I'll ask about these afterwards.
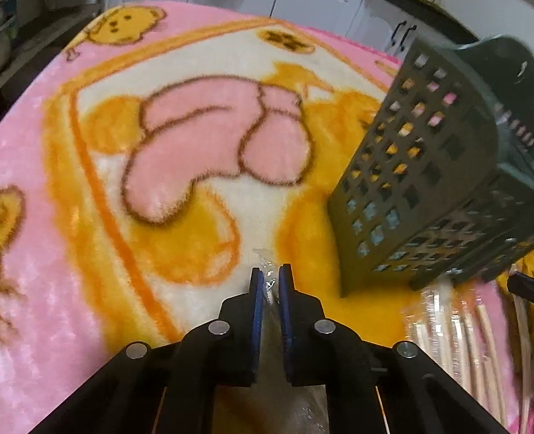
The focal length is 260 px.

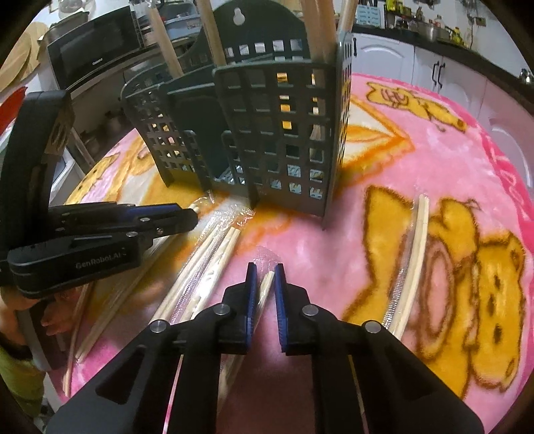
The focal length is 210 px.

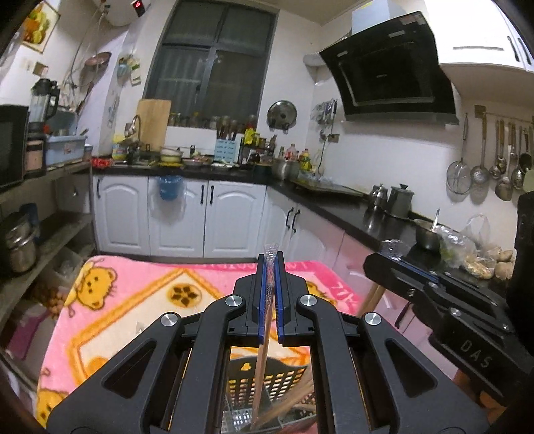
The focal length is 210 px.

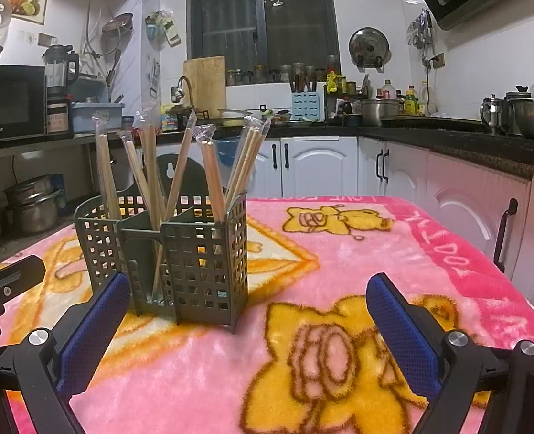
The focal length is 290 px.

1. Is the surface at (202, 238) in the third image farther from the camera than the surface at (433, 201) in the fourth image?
Yep
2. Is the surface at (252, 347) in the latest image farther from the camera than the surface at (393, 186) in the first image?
Yep
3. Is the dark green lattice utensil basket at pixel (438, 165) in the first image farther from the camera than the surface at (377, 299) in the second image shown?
Nope
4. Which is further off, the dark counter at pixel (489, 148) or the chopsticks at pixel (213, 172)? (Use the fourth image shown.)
The dark counter
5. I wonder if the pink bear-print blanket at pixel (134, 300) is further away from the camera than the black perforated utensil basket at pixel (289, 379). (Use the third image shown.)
Yep
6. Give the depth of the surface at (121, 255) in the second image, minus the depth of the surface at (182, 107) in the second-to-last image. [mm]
-1572 millimetres
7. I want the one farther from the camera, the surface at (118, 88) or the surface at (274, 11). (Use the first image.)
The surface at (274, 11)
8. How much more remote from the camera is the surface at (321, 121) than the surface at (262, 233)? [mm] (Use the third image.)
251 millimetres
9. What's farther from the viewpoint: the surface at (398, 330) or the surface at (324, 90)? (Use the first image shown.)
The surface at (324, 90)
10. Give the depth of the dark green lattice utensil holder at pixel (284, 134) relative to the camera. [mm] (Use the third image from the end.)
104 millimetres
